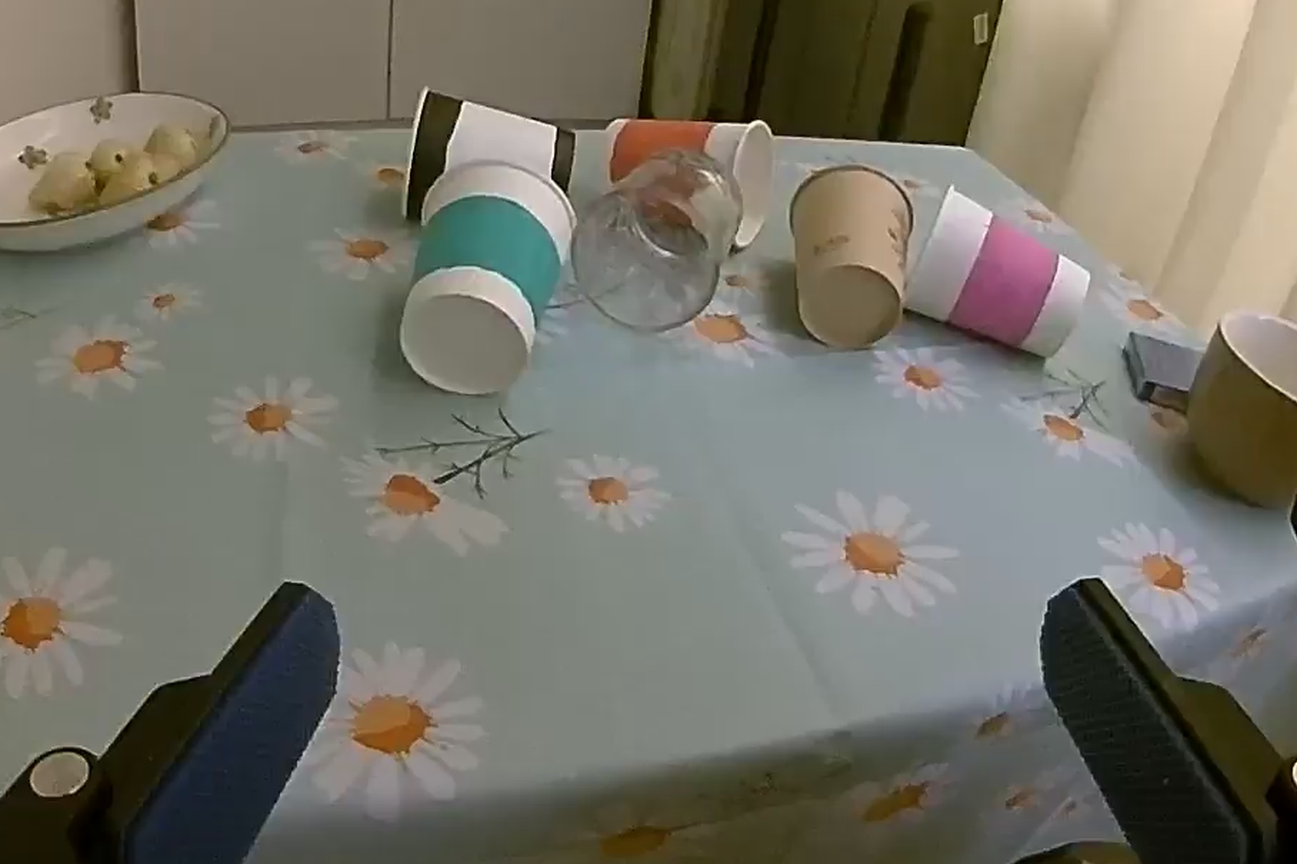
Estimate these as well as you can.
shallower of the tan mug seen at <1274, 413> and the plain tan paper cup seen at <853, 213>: the tan mug
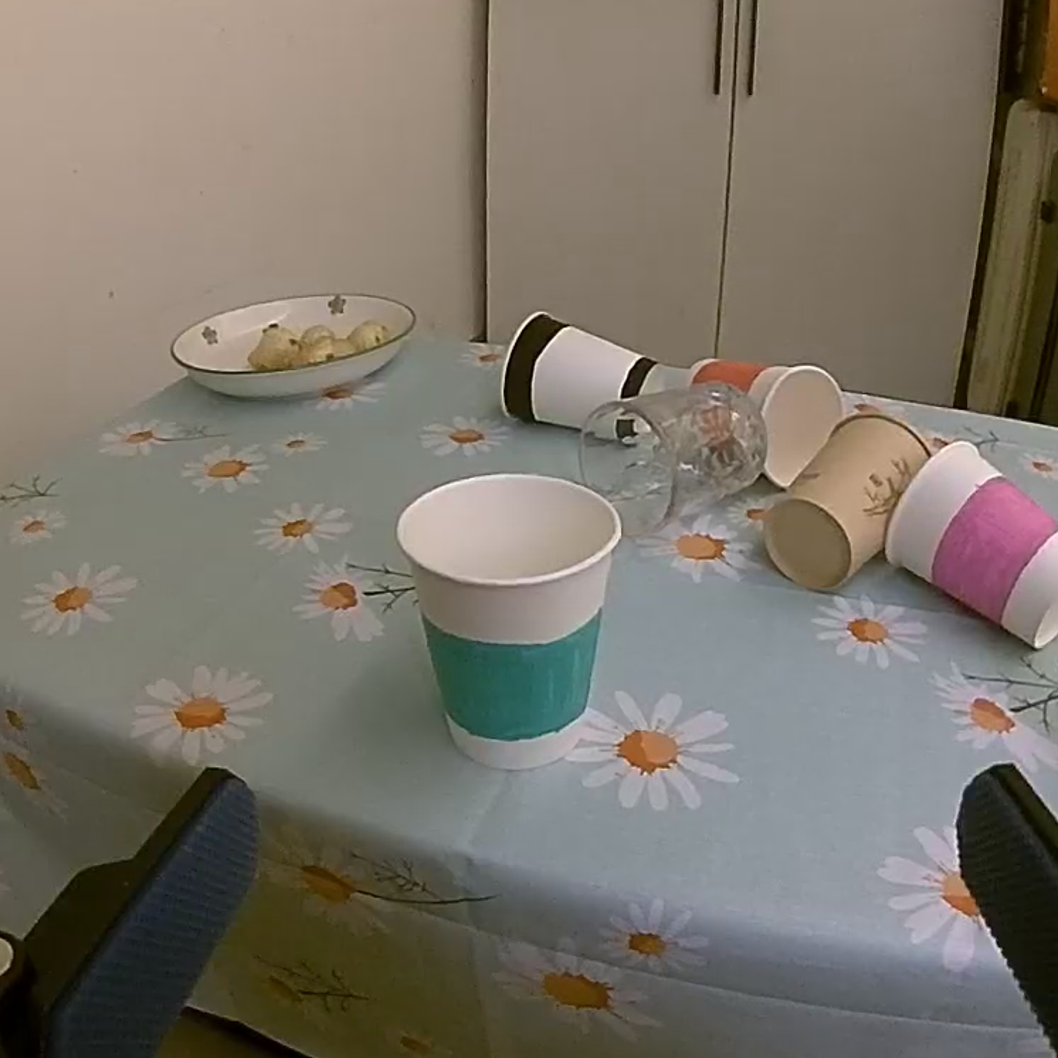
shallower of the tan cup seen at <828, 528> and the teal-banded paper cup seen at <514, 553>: the teal-banded paper cup
